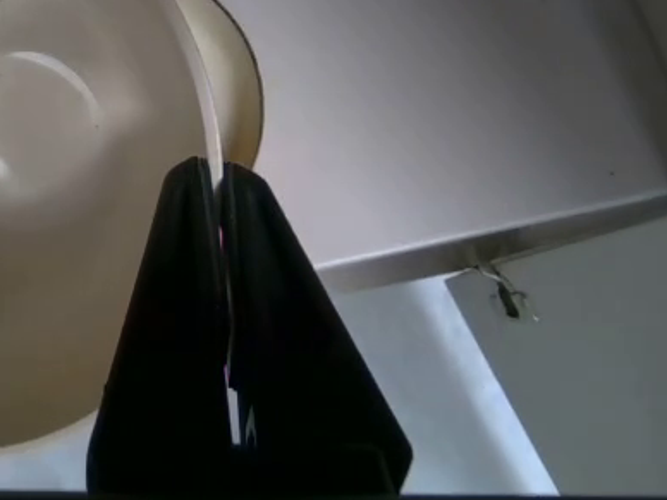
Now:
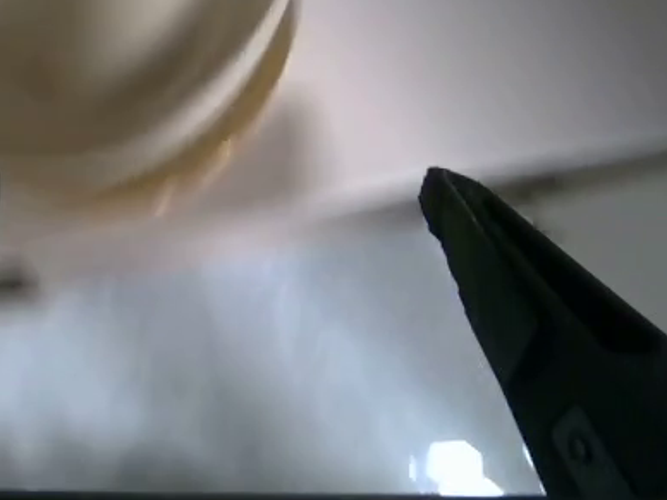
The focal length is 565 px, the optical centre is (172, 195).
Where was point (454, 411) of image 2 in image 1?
[445, 467]
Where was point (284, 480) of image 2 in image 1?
out of view
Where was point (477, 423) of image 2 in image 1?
[468, 479]
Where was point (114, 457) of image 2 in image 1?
out of view
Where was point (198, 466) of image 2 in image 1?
out of view
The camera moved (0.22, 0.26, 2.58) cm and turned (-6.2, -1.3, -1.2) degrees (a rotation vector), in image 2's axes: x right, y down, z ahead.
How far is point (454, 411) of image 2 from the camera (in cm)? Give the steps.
In image 1: (445, 467)
Lens distortion: small
Without the rotation = (445, 467) rotated by (6.2, 1.3, 1.2) degrees = (443, 403)
Disparity in x = 443 - 454 = -11 px
Pixels from centre = 443 - 172 = 271 px
Depth = (focal length × move right - pixels from centre × move ahead) / disparity = (565 × 0.22 - 271 × 2.58) / (-11) = (124.3 - 699.18) / (-11) = -574.88 / (-11) = 52.3 cm
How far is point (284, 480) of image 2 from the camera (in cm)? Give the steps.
In image 1: out of view, so can't triangulate
Depth by eye ≈ 56.3 cm
